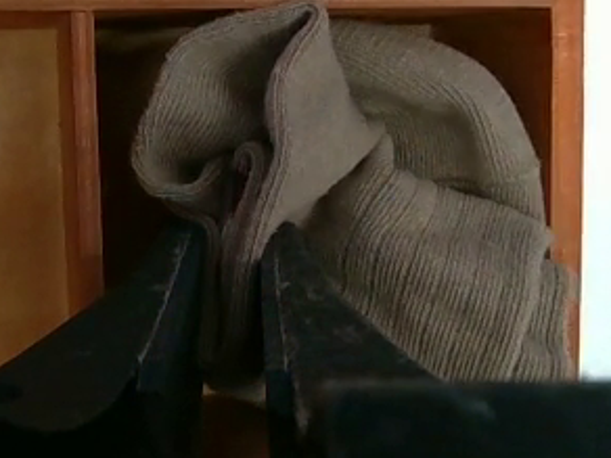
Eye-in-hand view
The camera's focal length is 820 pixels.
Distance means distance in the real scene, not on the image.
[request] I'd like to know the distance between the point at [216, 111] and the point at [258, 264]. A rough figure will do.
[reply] ~1 inch
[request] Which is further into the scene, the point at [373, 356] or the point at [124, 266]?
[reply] The point at [124, 266]
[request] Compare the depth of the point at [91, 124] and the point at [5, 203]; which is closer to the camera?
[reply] The point at [91, 124]
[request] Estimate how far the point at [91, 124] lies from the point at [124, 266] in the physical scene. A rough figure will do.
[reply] ~2 inches
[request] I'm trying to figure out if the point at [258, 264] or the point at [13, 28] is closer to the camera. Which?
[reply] The point at [258, 264]
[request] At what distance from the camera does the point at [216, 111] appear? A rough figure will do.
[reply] ~5 inches
